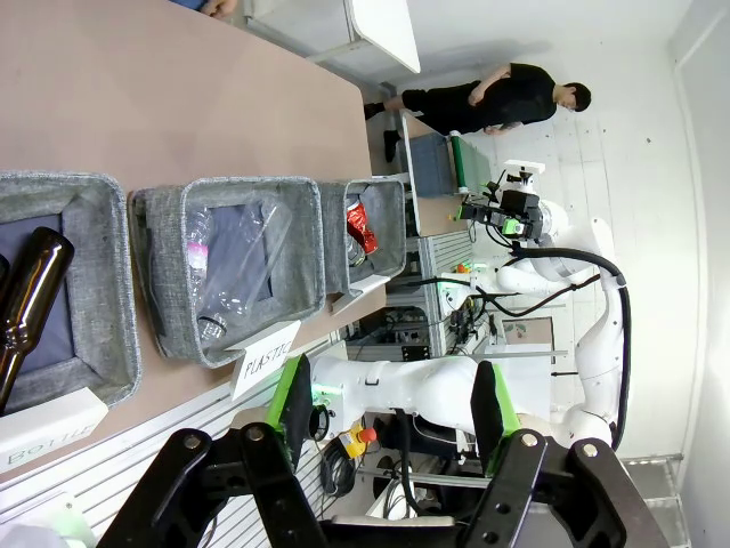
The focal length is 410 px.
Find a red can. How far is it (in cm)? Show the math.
Position in the image: (363, 226)
Edge pixels: (350, 205), (369, 253)
Span in pixels = √((369 - 350)² + (253 - 205)²) = 52 px
Physical span ≈ 11.6 cm
Distance from the camera = focal length × physical span / span in pixels = 410 × 11.6 / 52 = 91.5 cm
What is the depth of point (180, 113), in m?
0.53
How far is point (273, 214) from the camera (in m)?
0.68
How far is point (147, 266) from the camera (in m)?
0.46
